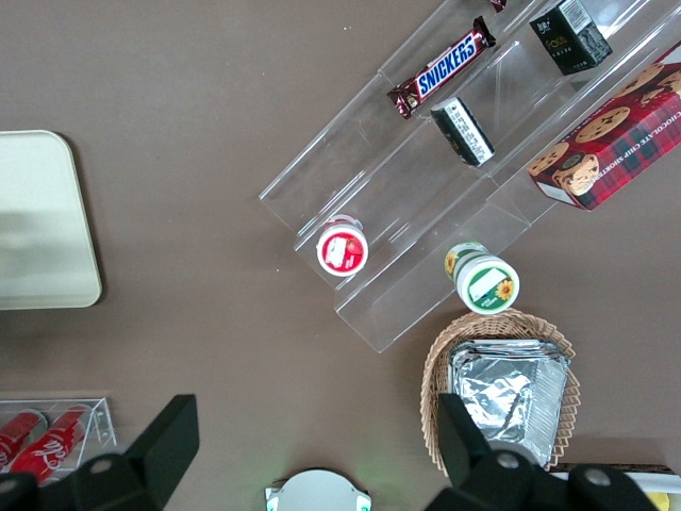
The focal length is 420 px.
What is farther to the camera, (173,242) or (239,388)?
(239,388)

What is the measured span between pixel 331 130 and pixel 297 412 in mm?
446

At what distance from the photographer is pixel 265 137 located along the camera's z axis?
1.865ft

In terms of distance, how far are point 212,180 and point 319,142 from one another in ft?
0.520

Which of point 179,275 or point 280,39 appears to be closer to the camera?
point 280,39

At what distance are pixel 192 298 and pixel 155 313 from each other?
0.062 meters

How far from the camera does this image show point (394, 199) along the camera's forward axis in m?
0.593

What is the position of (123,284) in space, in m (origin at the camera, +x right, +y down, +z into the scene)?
(-0.329, 0.048, 0.627)

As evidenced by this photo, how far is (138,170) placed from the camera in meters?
0.579

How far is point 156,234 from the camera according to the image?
1.984 ft

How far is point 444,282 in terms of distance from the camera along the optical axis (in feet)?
1.719

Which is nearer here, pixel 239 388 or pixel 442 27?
pixel 442 27

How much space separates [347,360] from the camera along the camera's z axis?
66.1 centimetres

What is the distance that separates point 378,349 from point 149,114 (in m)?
0.427

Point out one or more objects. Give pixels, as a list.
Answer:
- tray (37, 225)

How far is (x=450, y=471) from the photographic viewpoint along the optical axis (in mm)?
128

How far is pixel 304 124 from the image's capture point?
56.3 cm

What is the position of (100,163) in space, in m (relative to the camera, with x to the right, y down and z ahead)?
(-0.333, -0.120, 0.575)
